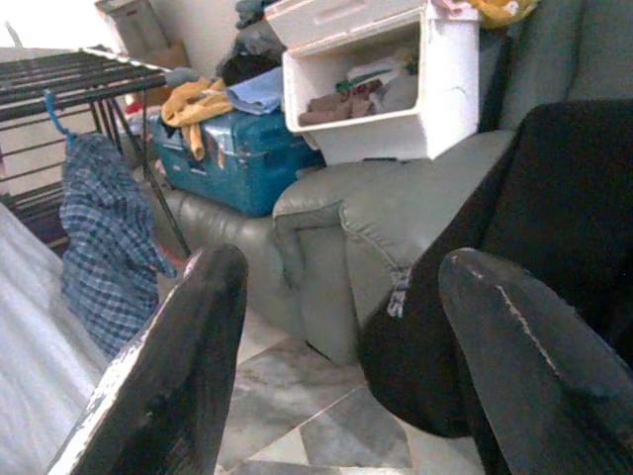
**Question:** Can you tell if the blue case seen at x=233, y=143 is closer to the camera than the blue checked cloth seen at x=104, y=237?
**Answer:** no

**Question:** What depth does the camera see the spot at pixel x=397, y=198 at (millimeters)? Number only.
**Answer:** 703

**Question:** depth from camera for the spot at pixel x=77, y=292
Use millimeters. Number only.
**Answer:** 595

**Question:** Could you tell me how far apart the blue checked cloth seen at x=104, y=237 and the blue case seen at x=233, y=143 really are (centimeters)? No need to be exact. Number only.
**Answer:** 40

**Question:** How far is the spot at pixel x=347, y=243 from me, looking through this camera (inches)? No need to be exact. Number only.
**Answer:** 30

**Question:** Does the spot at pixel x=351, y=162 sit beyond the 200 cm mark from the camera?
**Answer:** no

